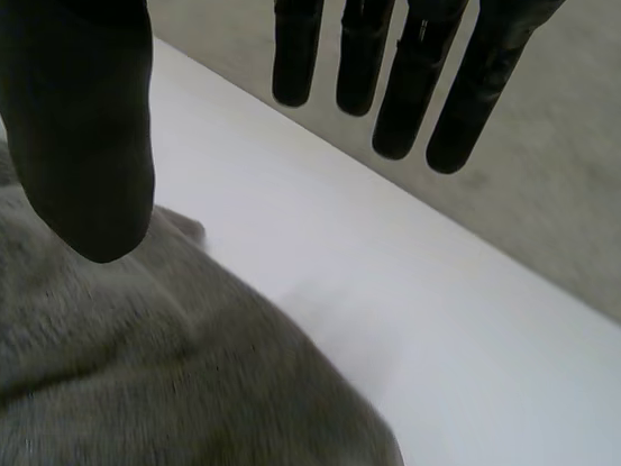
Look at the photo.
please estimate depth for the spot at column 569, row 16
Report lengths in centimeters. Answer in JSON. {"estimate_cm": 55.0}
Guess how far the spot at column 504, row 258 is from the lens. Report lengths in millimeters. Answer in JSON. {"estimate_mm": 633}
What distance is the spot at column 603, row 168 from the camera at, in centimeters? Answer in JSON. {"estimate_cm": 57.9}
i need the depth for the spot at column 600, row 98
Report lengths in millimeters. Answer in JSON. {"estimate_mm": 559}
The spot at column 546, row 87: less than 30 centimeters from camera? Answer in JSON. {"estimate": false}
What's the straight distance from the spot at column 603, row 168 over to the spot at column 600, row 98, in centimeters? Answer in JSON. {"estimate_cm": 9.0}
